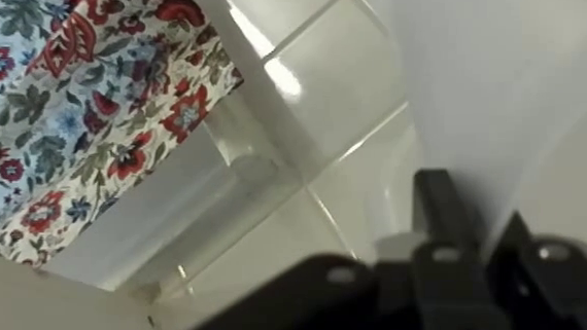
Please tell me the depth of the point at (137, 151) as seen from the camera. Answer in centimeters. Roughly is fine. 56
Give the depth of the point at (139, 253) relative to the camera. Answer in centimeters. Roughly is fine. 57
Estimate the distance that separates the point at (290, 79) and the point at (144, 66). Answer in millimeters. 118
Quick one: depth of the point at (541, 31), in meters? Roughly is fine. 0.14
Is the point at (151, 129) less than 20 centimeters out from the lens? no
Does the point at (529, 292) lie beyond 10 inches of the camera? no
